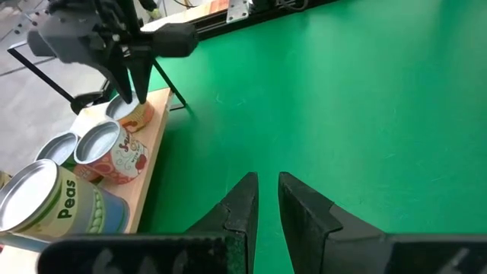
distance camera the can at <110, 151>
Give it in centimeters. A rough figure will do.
Roughly 28cm from the viewpoint.

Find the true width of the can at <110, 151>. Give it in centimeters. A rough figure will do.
Just about 6cm.

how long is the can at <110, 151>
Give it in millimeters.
Best guess, 83mm.

